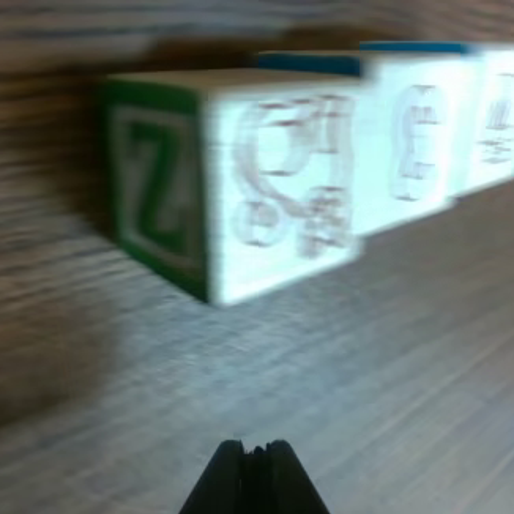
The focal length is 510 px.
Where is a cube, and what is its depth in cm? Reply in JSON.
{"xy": [229, 136], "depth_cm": 6.2}
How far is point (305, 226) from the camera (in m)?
0.076
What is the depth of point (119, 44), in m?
0.080
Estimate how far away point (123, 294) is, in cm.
9.6
